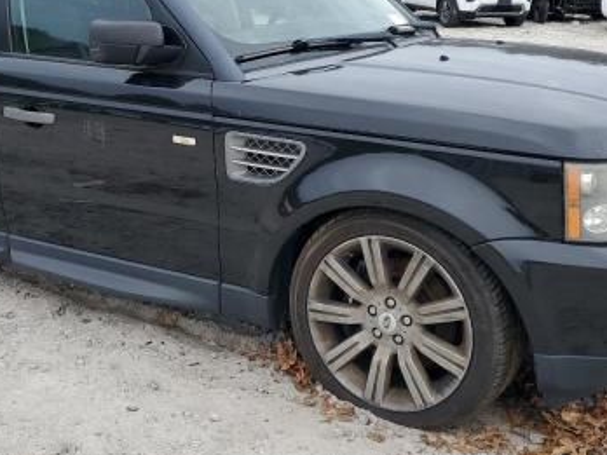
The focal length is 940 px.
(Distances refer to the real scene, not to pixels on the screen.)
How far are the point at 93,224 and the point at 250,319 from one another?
0.83 meters

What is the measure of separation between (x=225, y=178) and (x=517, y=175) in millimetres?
1097

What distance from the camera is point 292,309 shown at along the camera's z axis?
3.56 metres

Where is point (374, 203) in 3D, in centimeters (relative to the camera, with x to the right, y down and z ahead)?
(24, -8, 317)

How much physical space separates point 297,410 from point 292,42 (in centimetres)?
146

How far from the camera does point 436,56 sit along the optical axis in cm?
385

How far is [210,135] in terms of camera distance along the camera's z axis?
3.49 metres

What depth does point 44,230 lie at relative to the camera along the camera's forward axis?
4141 millimetres

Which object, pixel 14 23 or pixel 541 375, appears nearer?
pixel 541 375

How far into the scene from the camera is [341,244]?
3.35 metres

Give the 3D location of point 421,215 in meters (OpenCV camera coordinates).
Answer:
(0.38, -0.04, 3.11)

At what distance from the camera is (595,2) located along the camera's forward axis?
20849 mm

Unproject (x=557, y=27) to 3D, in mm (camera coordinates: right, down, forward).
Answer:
(5319, -4216, 19878)

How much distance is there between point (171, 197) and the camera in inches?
144

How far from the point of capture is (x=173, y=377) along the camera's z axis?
3.81 metres

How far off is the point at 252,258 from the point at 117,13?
1139 mm

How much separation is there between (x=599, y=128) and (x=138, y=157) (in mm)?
1735

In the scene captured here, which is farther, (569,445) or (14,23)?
(14,23)

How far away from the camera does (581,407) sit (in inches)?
137

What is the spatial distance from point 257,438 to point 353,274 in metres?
0.67

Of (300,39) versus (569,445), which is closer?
(569,445)
